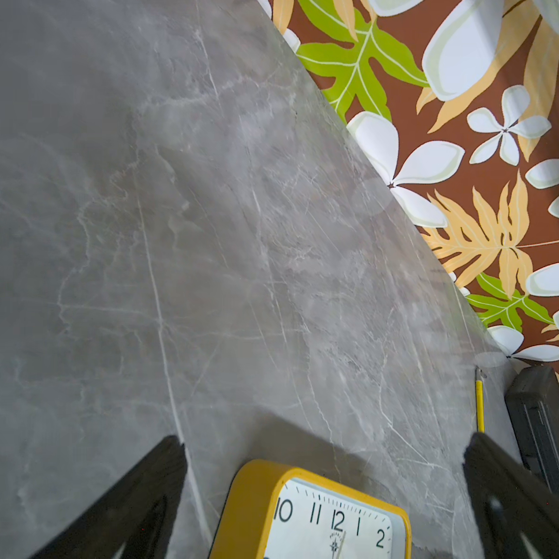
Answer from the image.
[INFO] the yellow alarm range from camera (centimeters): 19.1
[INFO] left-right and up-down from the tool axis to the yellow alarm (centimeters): left by 1.9, down by 12.0
